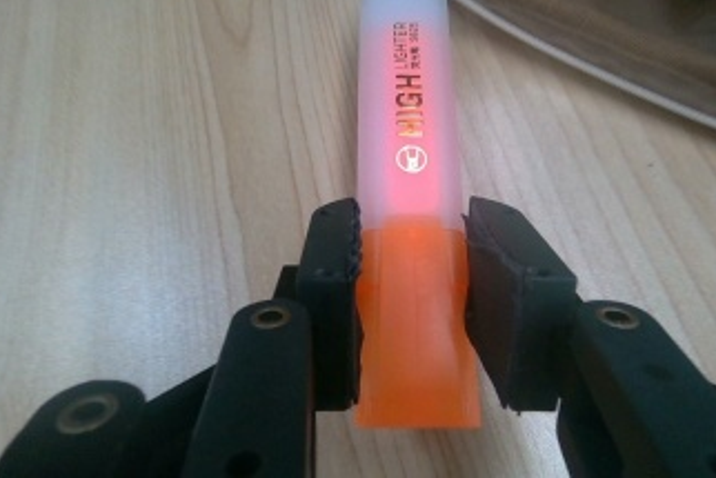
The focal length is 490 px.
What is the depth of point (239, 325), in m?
0.066
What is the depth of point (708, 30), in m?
0.138
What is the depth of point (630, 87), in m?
0.135
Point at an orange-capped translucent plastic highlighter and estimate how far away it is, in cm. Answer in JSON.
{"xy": [419, 359], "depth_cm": 7.8}
